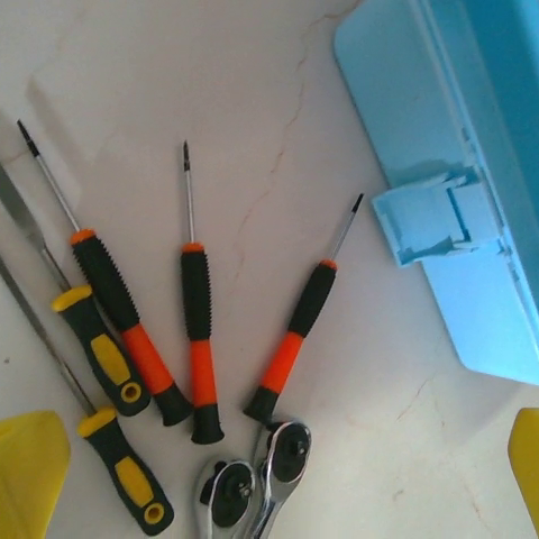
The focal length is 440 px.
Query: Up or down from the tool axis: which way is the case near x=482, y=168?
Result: The gripper should go up.
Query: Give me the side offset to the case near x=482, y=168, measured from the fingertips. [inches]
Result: It comes to 3.9 inches right.
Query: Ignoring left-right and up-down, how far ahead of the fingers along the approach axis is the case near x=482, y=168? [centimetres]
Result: Around 15.3 centimetres forward.
